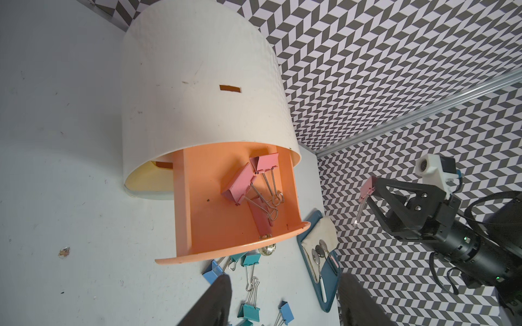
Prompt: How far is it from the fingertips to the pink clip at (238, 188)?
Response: roughly 151 mm

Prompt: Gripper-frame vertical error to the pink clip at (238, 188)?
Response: down by 34 mm

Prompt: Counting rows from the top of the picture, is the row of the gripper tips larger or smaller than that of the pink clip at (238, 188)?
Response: larger

